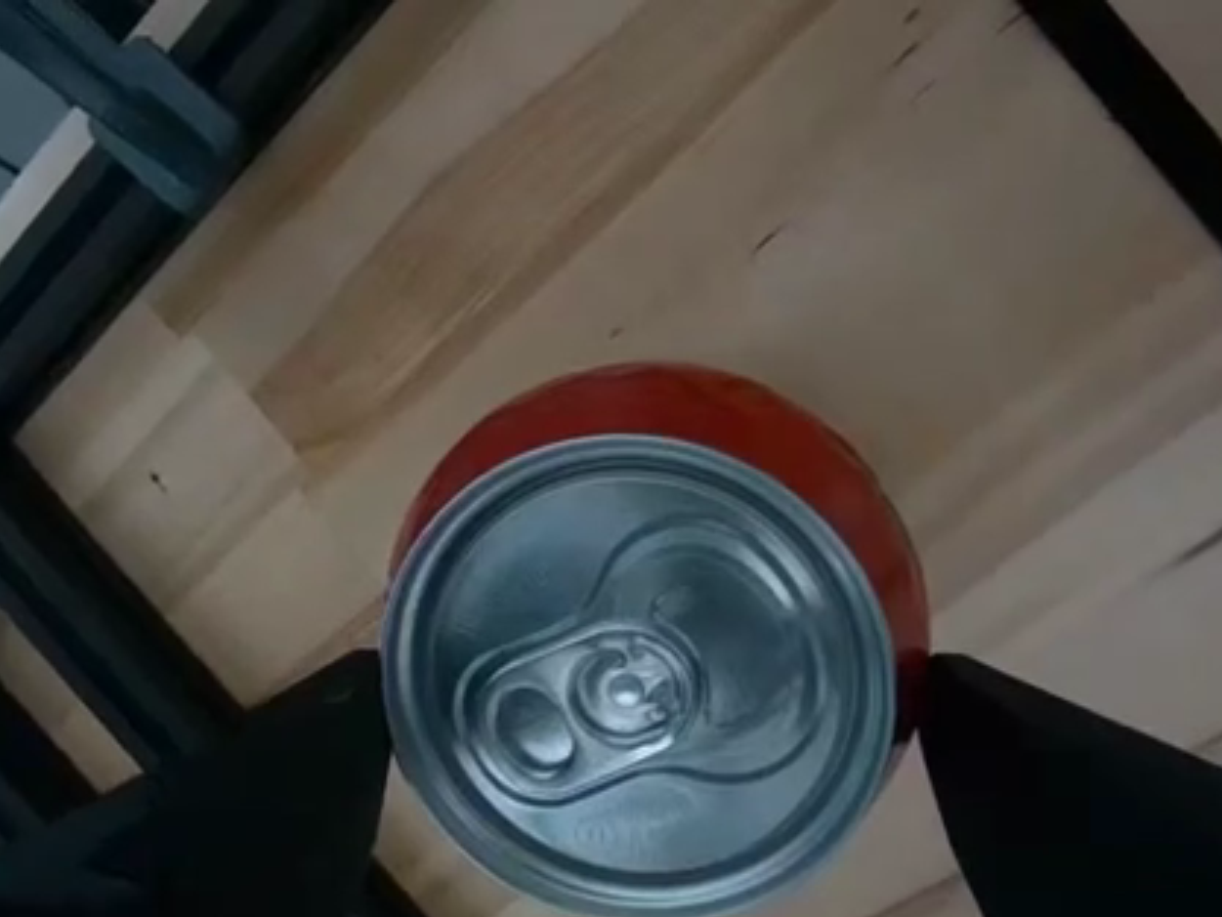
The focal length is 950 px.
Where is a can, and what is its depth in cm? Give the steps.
Pixel: (654, 604)
Edges: (386, 607), (918, 680)
Span in pixels = sqrt((918 - 386)^2 + (680 - 607)^2) = 537 px
Actual span ≈ 5.4 cm
Distance from the camera = focal length * actual span / span in pixels = 950 * 5.4 / 537 = 9.6 cm
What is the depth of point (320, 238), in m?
0.218
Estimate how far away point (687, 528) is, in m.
0.090
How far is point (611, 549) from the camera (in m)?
0.093
